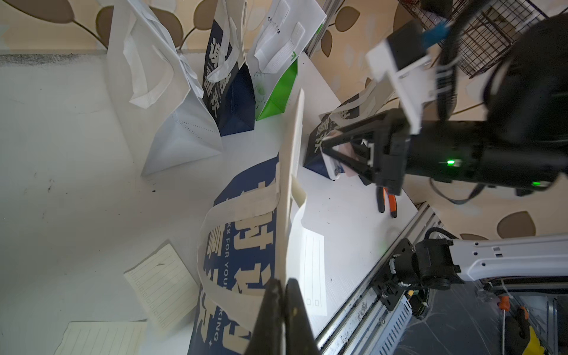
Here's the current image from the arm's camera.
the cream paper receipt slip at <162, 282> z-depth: 31.0 centimeters
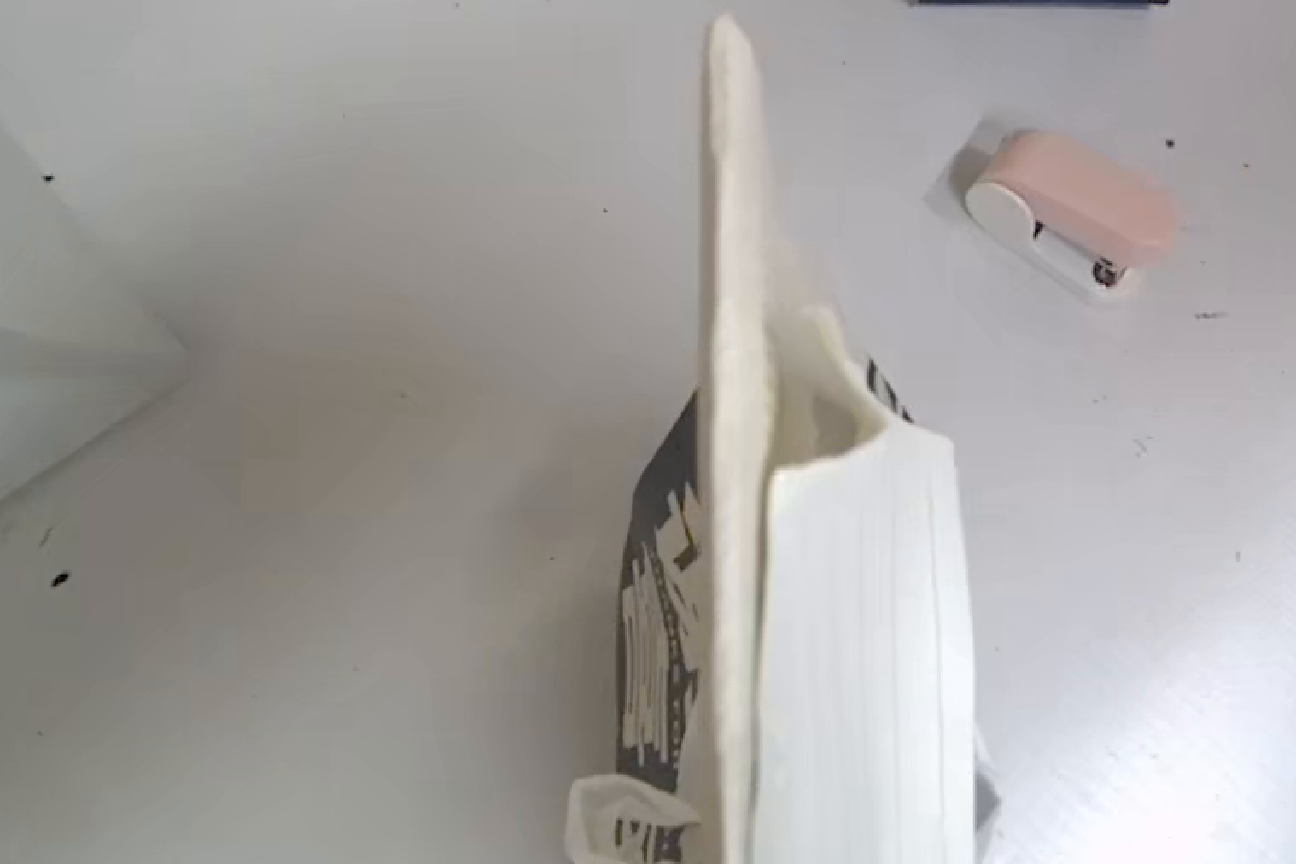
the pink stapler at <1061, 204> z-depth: 39.1 centimeters
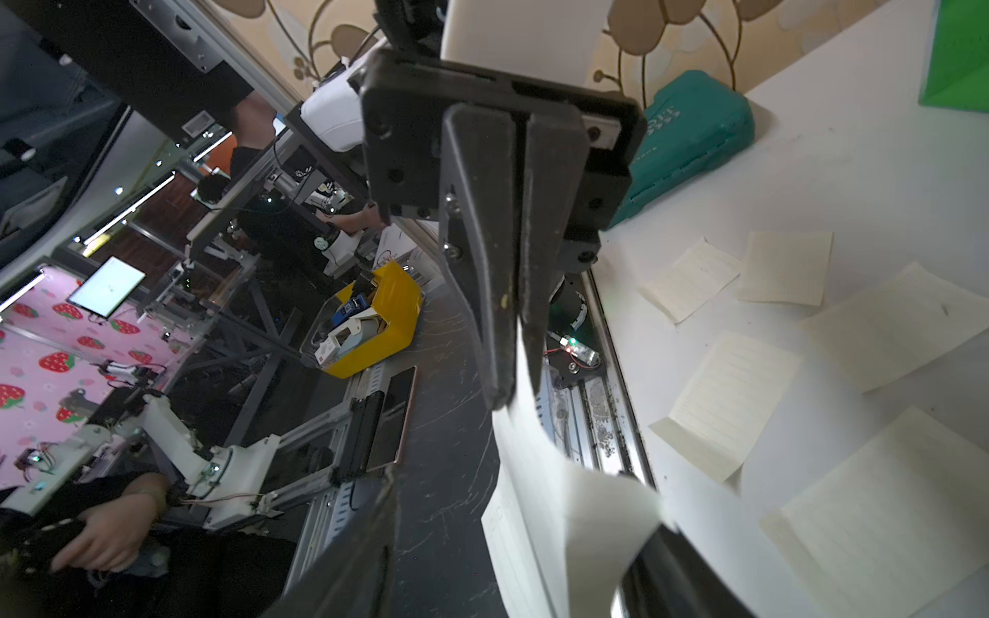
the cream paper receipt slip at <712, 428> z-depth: 31.7 centimeters
